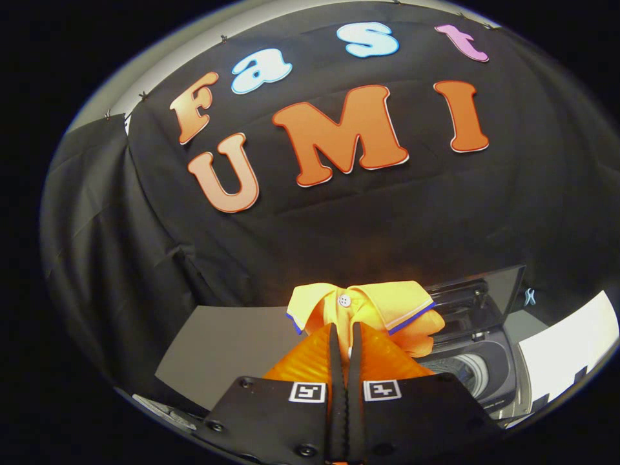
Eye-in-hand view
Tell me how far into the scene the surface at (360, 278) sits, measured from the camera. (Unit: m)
I'd estimate 0.854 metres.

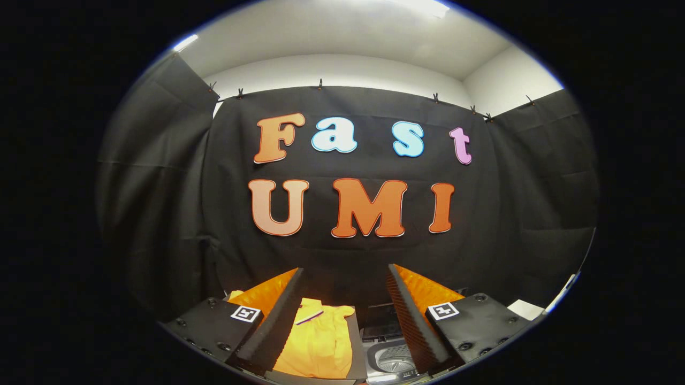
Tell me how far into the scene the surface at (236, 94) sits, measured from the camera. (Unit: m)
I'd estimate 0.807 metres.

